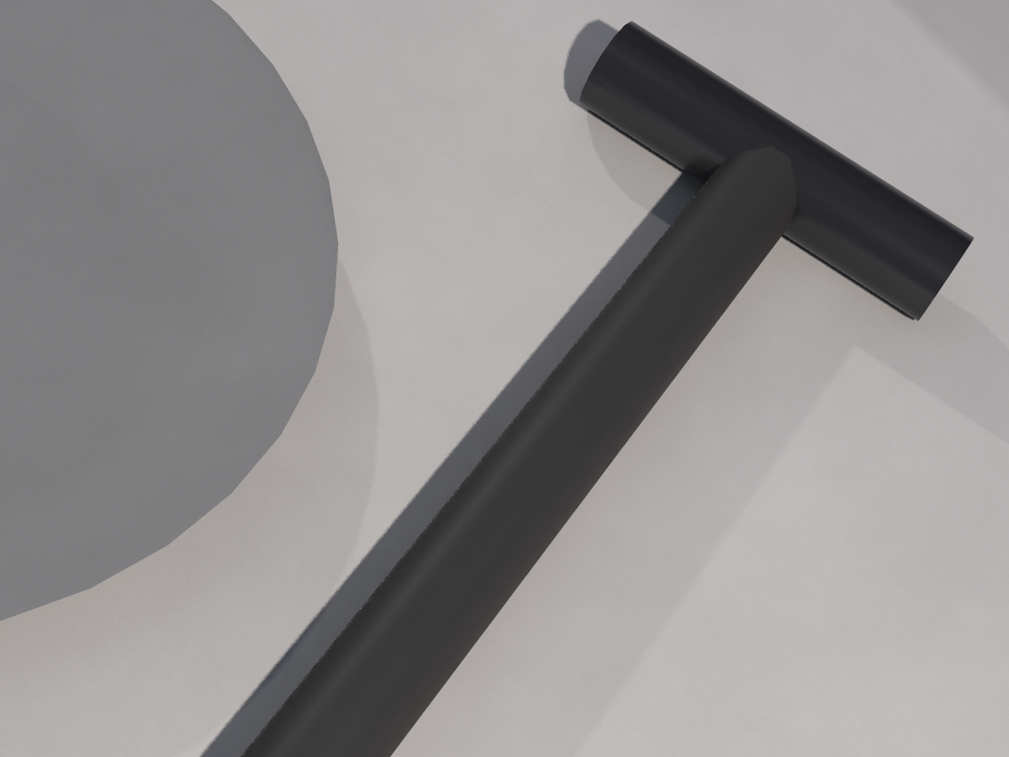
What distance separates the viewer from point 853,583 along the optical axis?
1.639 ft

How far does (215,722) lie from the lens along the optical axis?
0.440 metres

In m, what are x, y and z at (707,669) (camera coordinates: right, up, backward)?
(0.048, -0.068, -0.476)

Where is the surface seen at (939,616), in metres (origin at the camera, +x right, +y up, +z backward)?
(0.107, -0.059, -0.500)

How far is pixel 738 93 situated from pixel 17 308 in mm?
200

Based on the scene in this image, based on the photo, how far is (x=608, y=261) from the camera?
0.539 m

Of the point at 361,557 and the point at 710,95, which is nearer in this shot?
the point at 361,557

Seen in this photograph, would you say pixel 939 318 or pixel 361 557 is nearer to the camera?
pixel 361 557

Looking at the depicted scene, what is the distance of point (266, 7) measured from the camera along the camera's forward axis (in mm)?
561

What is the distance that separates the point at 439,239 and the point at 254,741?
0.159 m

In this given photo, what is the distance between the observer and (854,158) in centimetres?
58.2

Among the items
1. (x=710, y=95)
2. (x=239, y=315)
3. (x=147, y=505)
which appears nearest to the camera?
(x=147, y=505)

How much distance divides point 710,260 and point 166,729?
0.592 feet

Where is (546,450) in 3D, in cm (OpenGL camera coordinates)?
(1.0, -1.7, -46.9)

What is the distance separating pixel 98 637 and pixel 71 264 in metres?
0.099

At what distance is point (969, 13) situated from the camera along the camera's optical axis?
629mm

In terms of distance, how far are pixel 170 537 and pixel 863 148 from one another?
0.249m

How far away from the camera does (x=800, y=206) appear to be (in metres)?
0.540

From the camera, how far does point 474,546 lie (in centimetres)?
45.0

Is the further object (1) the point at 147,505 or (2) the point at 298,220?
(2) the point at 298,220

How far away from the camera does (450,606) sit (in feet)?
1.448

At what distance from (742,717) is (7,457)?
179 mm

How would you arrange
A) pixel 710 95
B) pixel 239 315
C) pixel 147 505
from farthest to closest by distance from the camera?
pixel 710 95, pixel 239 315, pixel 147 505
